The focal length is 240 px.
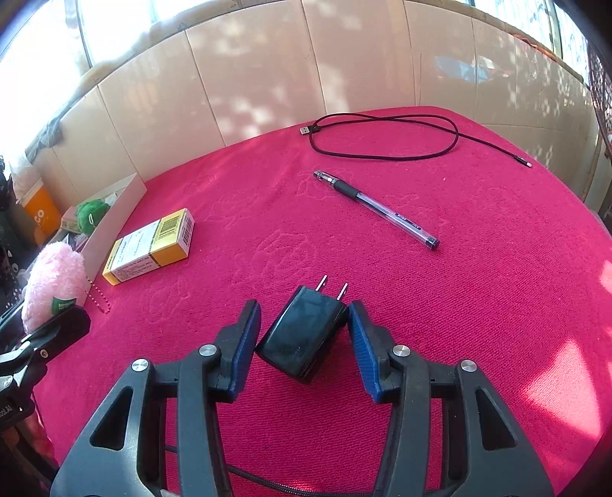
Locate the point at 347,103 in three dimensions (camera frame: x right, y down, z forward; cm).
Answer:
(8.3, -27.2, 37.4)

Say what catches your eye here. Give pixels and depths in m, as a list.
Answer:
- black charger (306, 337): 0.103 m

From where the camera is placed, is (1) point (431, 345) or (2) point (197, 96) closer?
(1) point (431, 345)

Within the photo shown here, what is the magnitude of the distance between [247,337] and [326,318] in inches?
1.48

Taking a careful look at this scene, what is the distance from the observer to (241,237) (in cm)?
20.7

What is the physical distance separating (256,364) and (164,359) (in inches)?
2.96

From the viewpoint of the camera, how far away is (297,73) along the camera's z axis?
1.061 feet

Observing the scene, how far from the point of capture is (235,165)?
0.32 metres

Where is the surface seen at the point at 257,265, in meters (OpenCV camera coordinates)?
(-0.036, 0.013, 0.180)

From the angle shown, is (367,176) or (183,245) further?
(367,176)

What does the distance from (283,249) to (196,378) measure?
13.3 cm

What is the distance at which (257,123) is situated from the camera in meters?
0.38

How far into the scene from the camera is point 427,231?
0.16 meters

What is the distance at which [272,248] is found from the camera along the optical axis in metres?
0.19

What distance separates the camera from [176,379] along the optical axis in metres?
0.06

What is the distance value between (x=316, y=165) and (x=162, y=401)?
265 mm

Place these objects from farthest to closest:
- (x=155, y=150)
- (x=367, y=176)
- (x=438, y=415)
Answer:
(x=155, y=150) > (x=367, y=176) > (x=438, y=415)

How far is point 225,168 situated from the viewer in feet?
1.06
